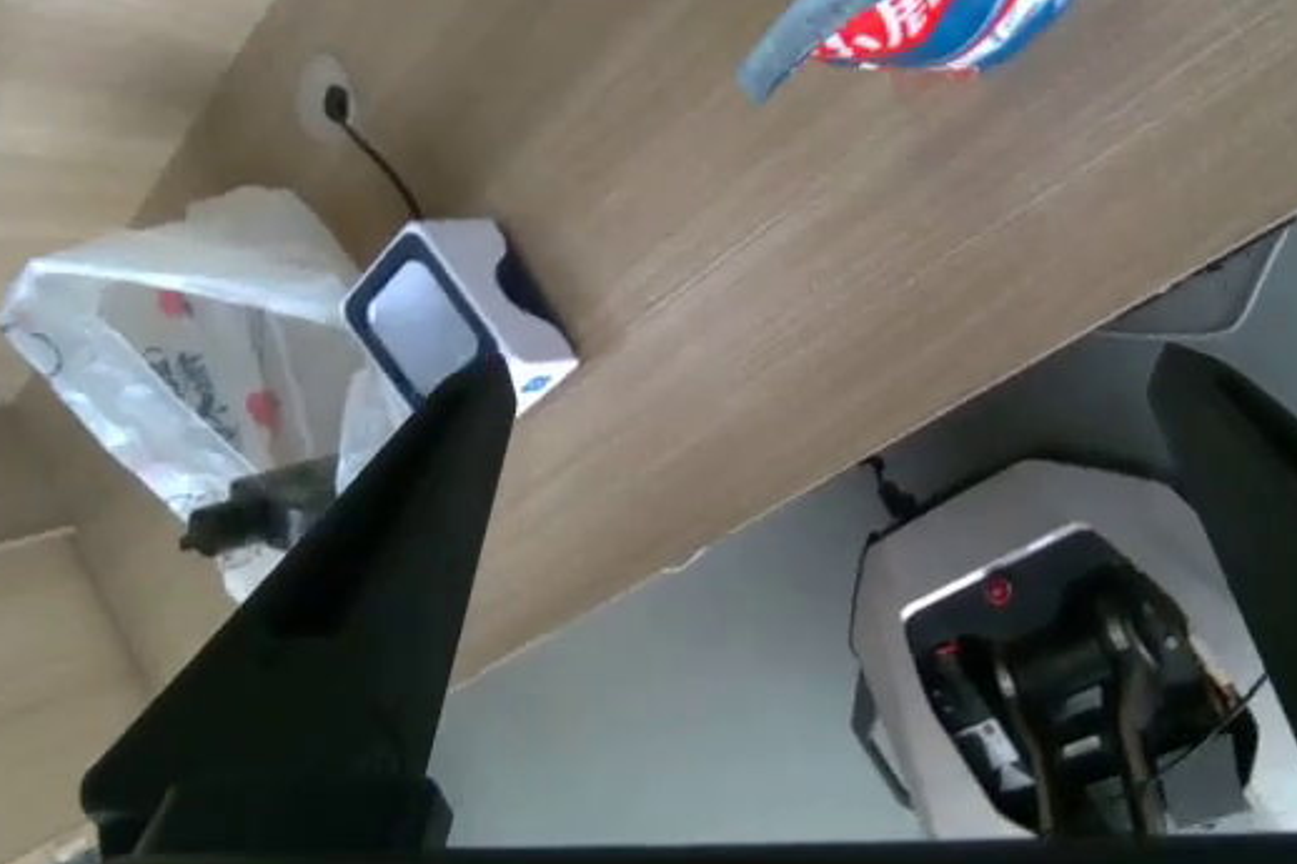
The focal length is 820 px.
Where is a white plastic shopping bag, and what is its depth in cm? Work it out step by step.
Pixel: (141, 349)
Edges: (70, 408), (354, 276)
Span in the image = √((354 - 70)² + (408 - 276)²) = 313 px
True span ≈ 21.5 cm
Depth = focal length × true span / span in the image = 820 × 21.5 / 313 = 56.3 cm
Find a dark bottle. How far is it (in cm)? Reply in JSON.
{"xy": [261, 507], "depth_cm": 52.2}
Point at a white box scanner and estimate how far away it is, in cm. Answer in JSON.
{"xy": [454, 311], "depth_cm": 47.8}
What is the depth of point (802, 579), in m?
1.290
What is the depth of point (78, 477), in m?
0.803
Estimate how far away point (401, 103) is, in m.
0.546
